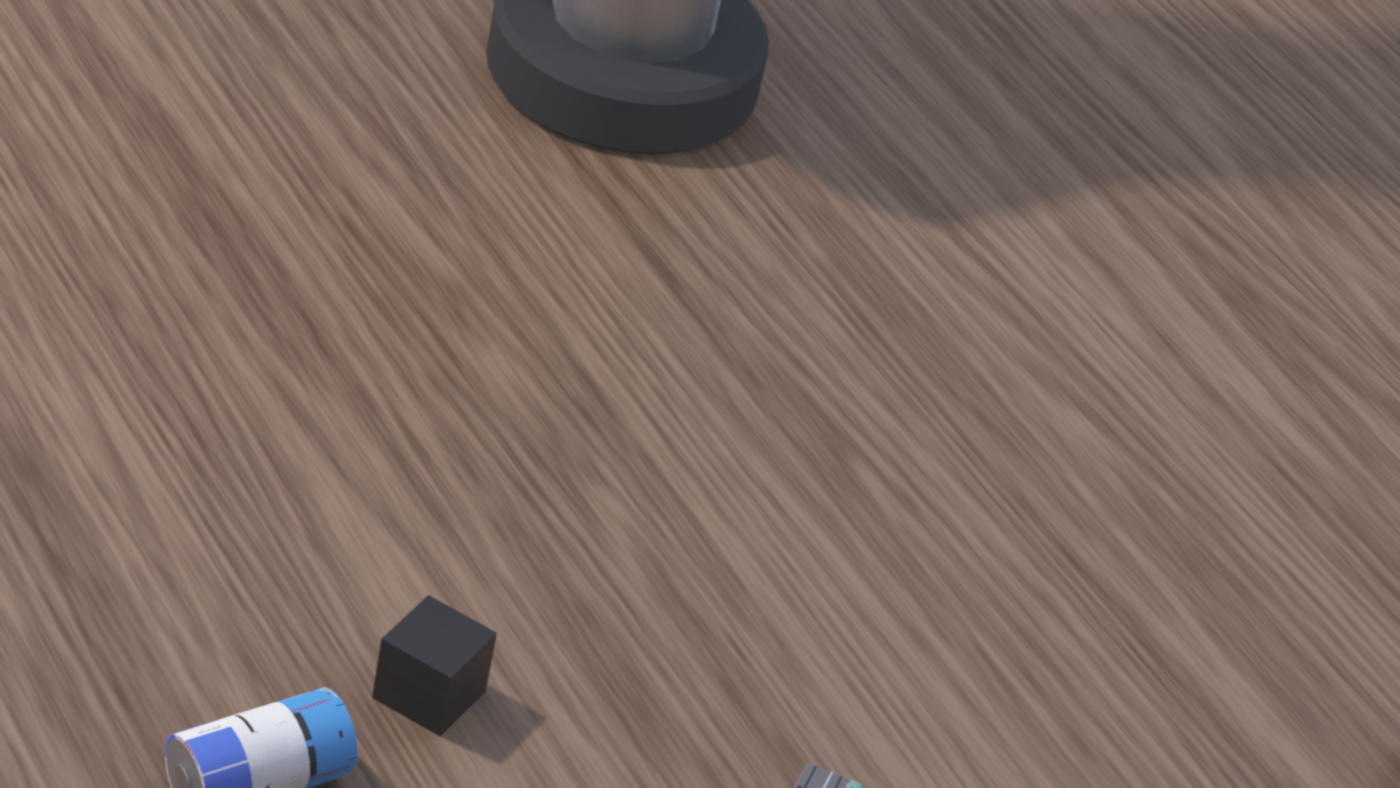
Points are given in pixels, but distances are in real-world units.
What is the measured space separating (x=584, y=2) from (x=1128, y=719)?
0.440 metres

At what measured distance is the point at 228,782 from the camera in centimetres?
120.0

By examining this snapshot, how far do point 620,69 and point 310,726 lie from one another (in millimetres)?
452

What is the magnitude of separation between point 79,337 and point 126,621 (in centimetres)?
16.8

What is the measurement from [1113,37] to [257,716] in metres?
0.697

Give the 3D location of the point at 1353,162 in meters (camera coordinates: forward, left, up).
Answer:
(1.679, -0.322, 0.114)

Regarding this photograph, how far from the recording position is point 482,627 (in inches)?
50.15

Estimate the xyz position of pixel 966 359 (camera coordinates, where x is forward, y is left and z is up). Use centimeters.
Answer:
(150.3, -11.8, 1.5)

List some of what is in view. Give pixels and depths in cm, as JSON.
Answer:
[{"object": "cube", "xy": [434, 665], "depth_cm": 125.4}]

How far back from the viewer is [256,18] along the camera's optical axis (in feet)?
5.280

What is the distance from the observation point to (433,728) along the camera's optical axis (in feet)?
4.165

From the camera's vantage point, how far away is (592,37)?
157.3 centimetres

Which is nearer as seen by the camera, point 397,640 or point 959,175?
point 397,640

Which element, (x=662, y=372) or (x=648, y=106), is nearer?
(x=662, y=372)

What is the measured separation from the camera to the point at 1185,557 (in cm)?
142.5

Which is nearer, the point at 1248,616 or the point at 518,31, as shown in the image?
the point at 1248,616

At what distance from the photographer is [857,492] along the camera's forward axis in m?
1.420

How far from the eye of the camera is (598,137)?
156.9 centimetres
